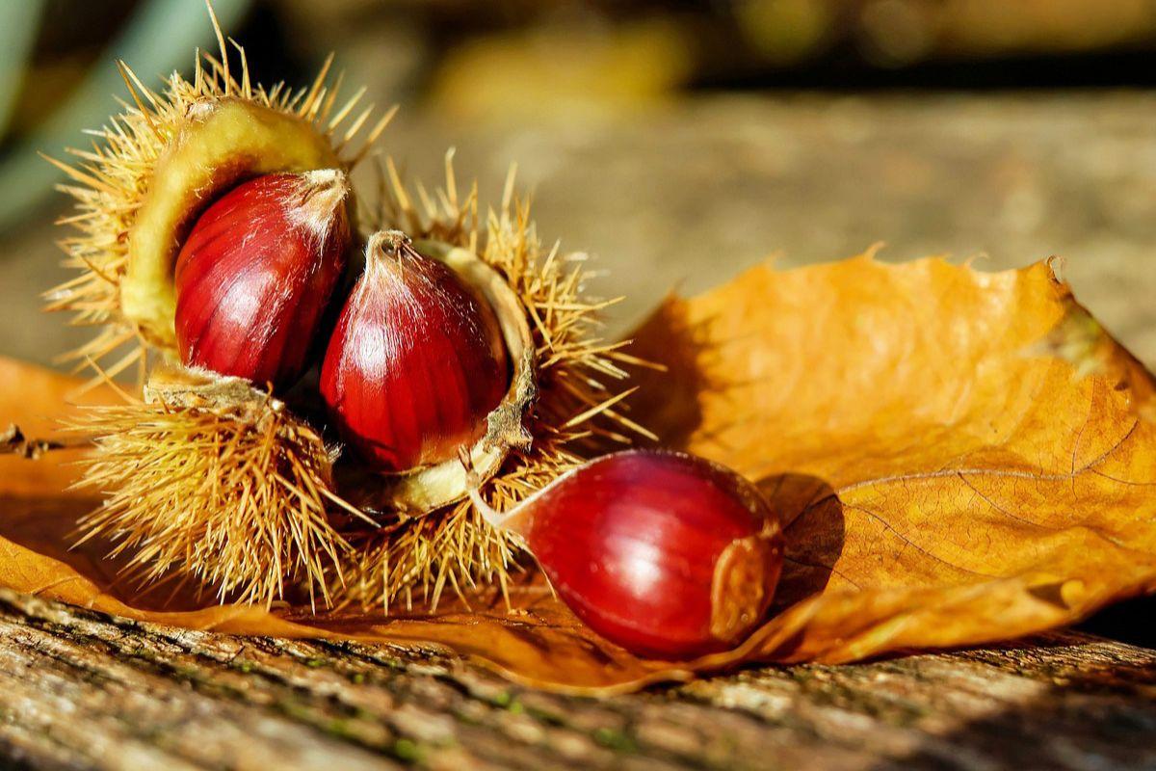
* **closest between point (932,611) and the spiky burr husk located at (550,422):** Point (932,611)
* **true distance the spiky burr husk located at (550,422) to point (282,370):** 0.032 meters
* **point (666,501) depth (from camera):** 0.148 meters
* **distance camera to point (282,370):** 0.165 meters
